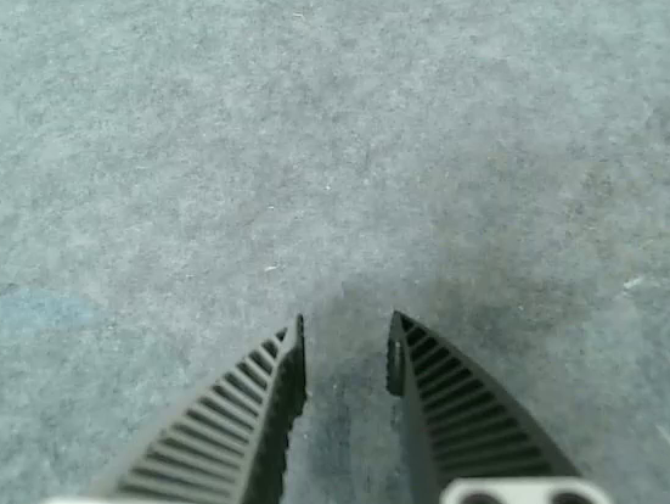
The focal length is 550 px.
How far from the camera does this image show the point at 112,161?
0.204 meters

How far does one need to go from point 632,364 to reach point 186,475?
5.10 inches

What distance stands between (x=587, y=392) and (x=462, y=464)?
0.289 feet

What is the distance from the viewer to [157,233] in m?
0.190

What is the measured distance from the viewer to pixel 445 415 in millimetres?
95

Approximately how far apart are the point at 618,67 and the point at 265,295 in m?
0.148

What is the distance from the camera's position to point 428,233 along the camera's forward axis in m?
0.178

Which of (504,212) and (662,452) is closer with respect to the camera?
(662,452)

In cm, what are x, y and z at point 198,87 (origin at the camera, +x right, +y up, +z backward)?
(-5.3, 6.4, -21.2)

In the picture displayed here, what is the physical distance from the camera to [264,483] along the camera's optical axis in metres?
0.093

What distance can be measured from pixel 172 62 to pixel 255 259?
0.094 meters

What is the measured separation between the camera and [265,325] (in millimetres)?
173

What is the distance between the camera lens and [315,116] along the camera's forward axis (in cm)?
20.1

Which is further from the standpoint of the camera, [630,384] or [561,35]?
[561,35]

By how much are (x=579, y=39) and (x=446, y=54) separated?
4.9 cm

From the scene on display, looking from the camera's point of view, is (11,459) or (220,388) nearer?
(220,388)

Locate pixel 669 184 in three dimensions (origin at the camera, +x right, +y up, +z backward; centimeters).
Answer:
(10.8, 2.2, -17.5)

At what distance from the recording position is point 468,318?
0.166m

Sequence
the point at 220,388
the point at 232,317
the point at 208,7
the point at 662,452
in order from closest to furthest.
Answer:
the point at 220,388, the point at 662,452, the point at 232,317, the point at 208,7

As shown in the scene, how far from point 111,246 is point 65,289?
0.020 m

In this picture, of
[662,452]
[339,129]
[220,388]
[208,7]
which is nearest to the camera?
[220,388]

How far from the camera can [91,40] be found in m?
0.228

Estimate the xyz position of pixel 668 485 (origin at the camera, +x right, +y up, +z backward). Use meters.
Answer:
(0.088, -0.061, -0.143)
